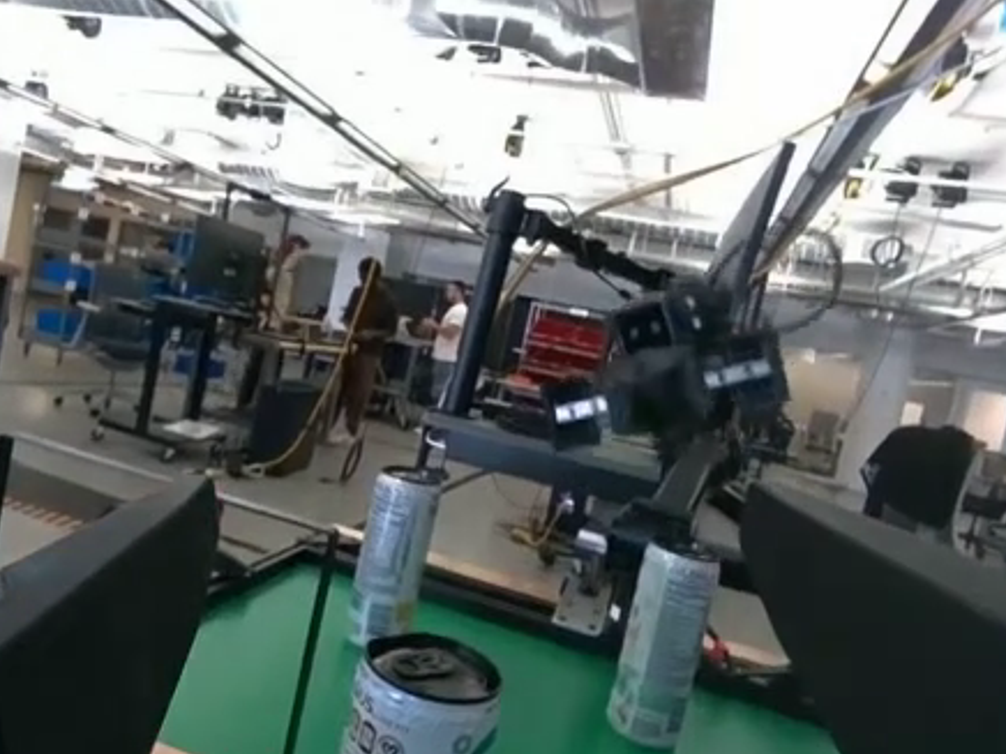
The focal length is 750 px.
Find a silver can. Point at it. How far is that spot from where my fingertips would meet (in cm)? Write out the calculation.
Where the fingertips would meet: at (483, 512), depth: about 11.0 cm
Silver can: at (425, 685), depth: about 27.1 cm
Forward = object depth - fingertip depth = 27.1 - 11.0 = 16.1 cm
Right of the fingertips: about -0.6 cm
Down from the fingertips: about 9.1 cm
Total distance = sqrt(forward^2 + right^2 + down^2) = sqrt(16.1^2 + (-0.6)^2 + 9.1^2) = 18.5 cm
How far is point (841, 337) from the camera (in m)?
4.708
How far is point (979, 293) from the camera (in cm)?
464.5
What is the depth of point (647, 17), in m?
3.131
